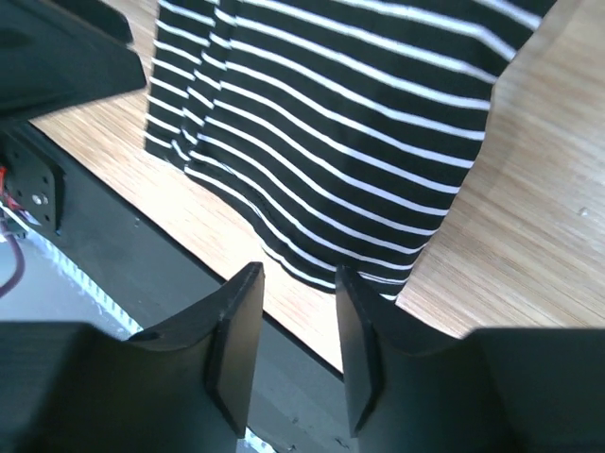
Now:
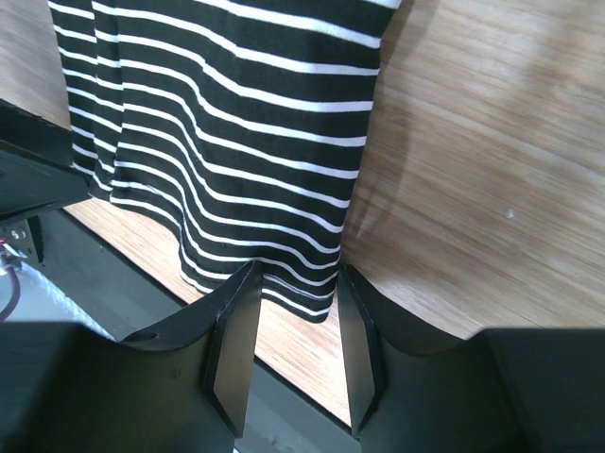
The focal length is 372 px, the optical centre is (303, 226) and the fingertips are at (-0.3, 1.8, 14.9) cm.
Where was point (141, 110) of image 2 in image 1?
[239, 92]
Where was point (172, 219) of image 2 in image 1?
[242, 199]
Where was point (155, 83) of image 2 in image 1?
[262, 69]
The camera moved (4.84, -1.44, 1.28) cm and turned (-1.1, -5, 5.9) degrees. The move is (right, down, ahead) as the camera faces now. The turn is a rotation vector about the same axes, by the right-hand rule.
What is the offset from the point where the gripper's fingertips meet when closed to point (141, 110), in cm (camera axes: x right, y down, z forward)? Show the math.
Same point in image 1: (239, 92)
Lens distortion: small
With the camera's turn undone = (239, 92) rotated by (1.1, 5, -5.9) degrees = (258, 91)
Shift in x = 258 - 141 = 117 px
Pixels from centre = 258 - 303 = -45 px
Depth = (focal length * move right - pixels from centre * move ahead) / shift = (372 * 4.84 - (-45) * 1.28) / 117 = (1800.48 - (-57.6)) / 117 = 1858.08 / 117 = 15.9 cm
Right of the camera = (x - centre x) * depth / focal length = (141 - 303) * 15.9 / 372 = -6.9 cm
Down from the camera = (y - centre y) * depth / focal length = (110 - 226) * 15.9 / 372 = -5.0 cm
Offset = (right, down, depth) - fingertips = (-6.9, -5.0, 15.9) - (-0.3, 1.8, 14.9) = (-6.6, -6.8, 1.0) cm
Between the fingers? no
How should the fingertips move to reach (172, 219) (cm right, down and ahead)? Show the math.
Same point in image 1: (242, 199)
Lens distortion: small
With the camera's turn undone = (242, 199) rotated by (1.1, 5, -5.9) degrees = (272, 197)
Shift in x = 272 - 172 = 100 px
Pixels from centre = 272 - 303 = -31 px
Depth = (focal length * move right - pixels from centre * move ahead) / shift = (372 * 4.84 - (-31) * 1.28) / 100 = (1800.48 - (-39.68)) / 100 = 1840.16 / 100 = 18.4 cm
Right of the camera = (x - centre x) * depth / focal length = (172 - 303) * 18.4 / 372 = -6.5 cm
Down from the camera = (y - centre y) * depth / focal length = (219 - 226) * 18.4 / 372 = -0.3 cm
Offset = (right, down, depth) - fingertips = (-6.5, -0.3, 18.4) - (-0.3, 1.8, 14.9) = (-6.2, -2.1, 3.5) cm
Between the fingers? no
